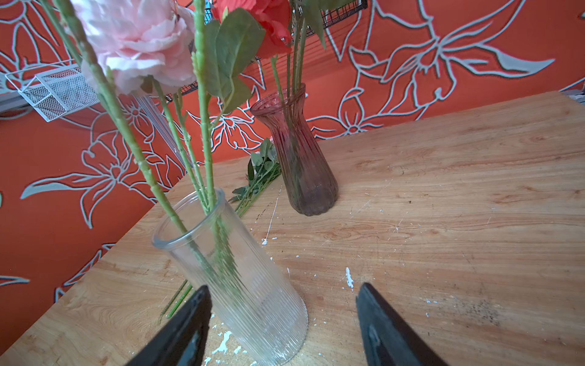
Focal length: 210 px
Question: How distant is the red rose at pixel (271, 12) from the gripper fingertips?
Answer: Right now, the red rose at pixel (271, 12) is 19.8 cm from the gripper tips.

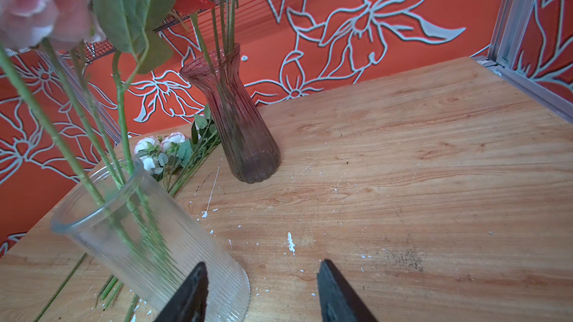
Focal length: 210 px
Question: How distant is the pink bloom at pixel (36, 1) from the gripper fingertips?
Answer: Right now, the pink bloom at pixel (36, 1) is 17.2 cm from the gripper tips.

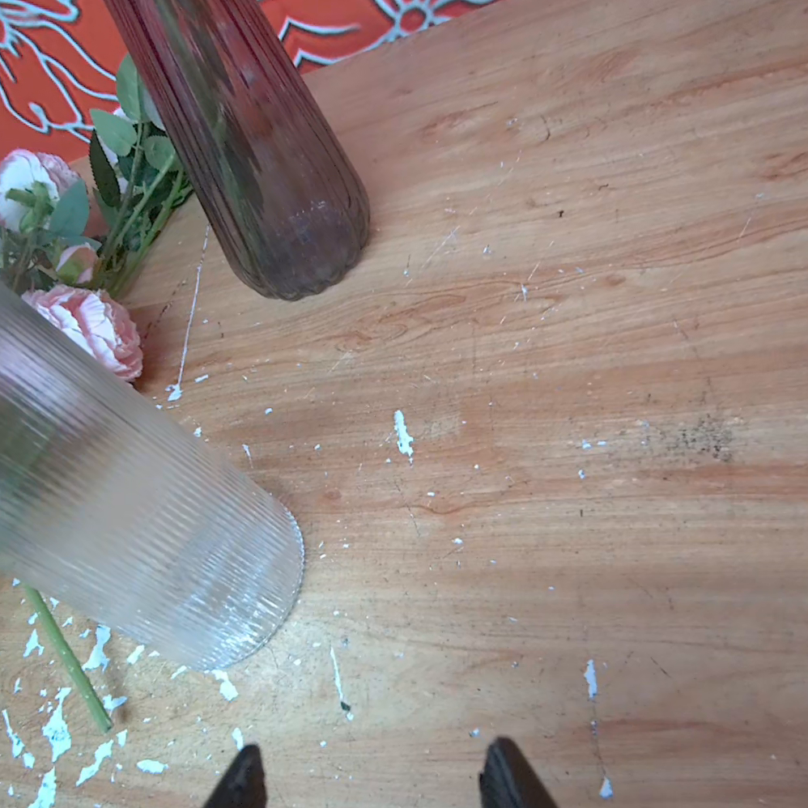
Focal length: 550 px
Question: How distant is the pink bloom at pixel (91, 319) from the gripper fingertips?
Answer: Right now, the pink bloom at pixel (91, 319) is 34.1 cm from the gripper tips.

